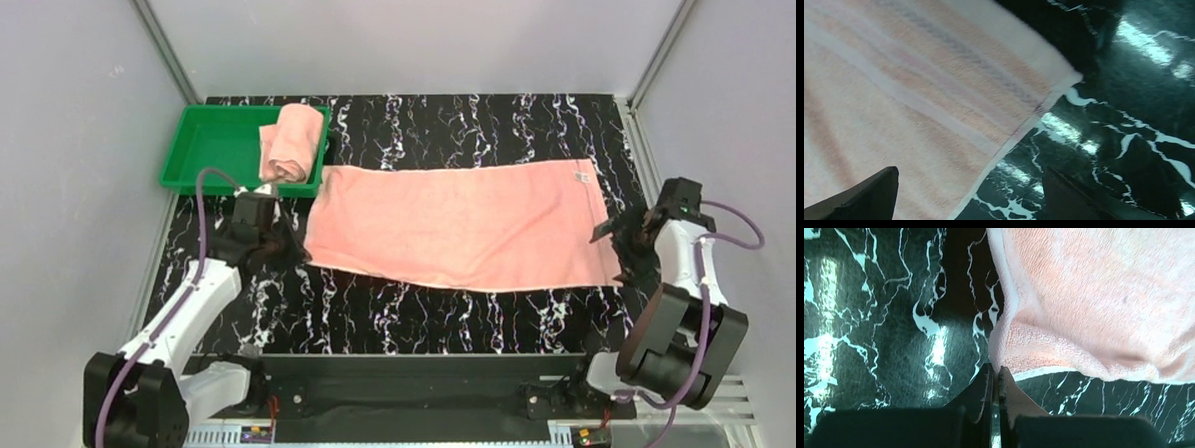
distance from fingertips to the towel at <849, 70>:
14 centimeters
